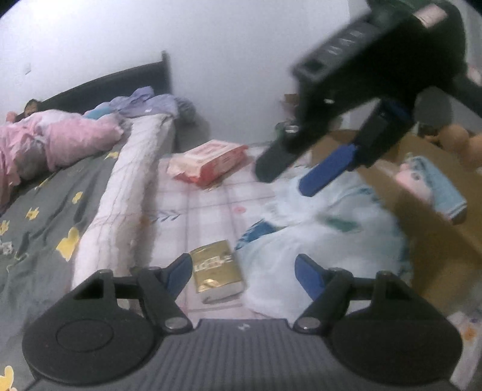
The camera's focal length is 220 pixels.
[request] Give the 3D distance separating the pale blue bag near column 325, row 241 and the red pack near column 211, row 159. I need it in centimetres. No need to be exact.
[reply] approx. 36 cm
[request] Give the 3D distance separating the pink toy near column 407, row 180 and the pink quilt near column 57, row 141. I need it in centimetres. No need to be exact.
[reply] approx. 107 cm
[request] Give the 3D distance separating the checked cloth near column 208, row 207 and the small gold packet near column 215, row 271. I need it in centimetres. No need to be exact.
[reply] approx. 19 cm
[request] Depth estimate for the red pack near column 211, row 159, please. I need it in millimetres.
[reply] approx. 493 mm
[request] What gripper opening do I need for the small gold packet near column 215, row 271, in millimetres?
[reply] approx. 56 mm
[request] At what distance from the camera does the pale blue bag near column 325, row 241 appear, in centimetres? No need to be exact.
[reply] approx. 19 cm
